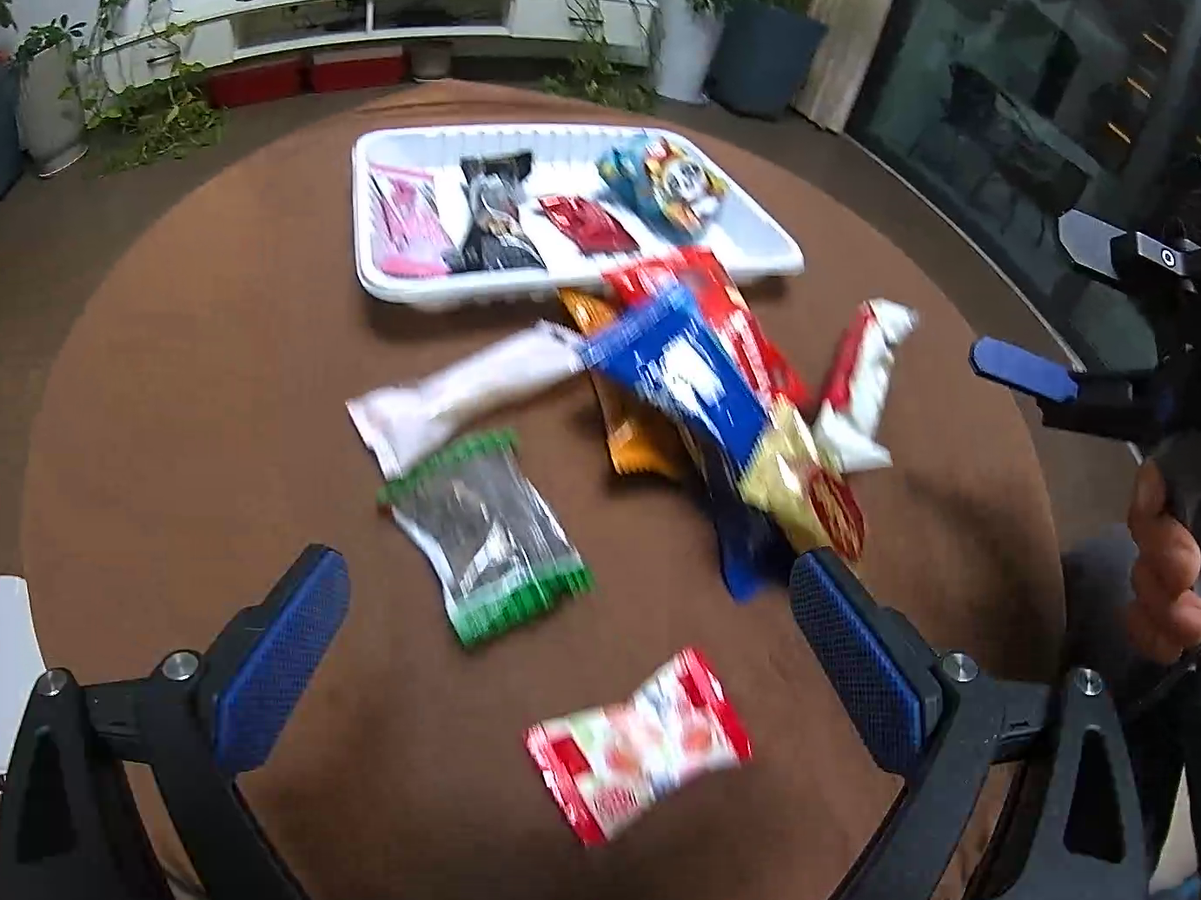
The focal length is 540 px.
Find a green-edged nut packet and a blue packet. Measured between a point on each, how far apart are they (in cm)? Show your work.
Green-edged nut packet: pixel (495, 545), depth ≈ 20.0 cm
Blue packet: pixel (660, 349), depth ≈ 22.9 cm
Difference across the image ≈ 10.3 cm
Depth difference = 22.9 - 20.0 = 2.9 cm
Total distance = √(difference across the image² + depth difference²) = √(10.3² + 2.9²) = 10.7 cm
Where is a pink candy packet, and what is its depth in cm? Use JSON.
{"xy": [413, 243], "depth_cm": 29.2}
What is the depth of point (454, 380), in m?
0.246
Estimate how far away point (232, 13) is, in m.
1.089
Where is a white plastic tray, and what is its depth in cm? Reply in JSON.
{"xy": [746, 240], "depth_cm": 36.8}
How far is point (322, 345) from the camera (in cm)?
26.4
